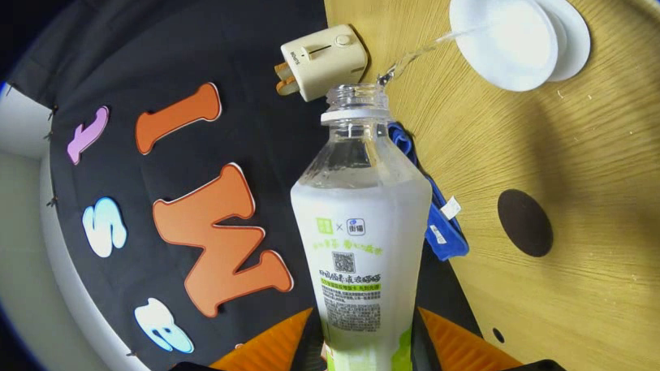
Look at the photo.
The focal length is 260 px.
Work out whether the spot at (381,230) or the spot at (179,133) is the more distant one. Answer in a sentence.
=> Of the spot at (381,230) and the spot at (179,133), the camera is farther from the spot at (179,133).
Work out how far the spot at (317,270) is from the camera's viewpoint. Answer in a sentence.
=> The camera is separated from the spot at (317,270) by 0.100 metres.
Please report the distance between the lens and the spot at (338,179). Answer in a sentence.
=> The depth of the spot at (338,179) is 0.092 metres.
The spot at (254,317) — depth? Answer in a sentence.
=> From where the picture was taken, the spot at (254,317) is about 0.575 metres away.
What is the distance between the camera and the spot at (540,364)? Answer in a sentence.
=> The distance from the camera to the spot at (540,364) is 0.047 metres.
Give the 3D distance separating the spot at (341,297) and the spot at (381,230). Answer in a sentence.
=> The distance separating the spot at (341,297) and the spot at (381,230) is roughly 0.037 metres.
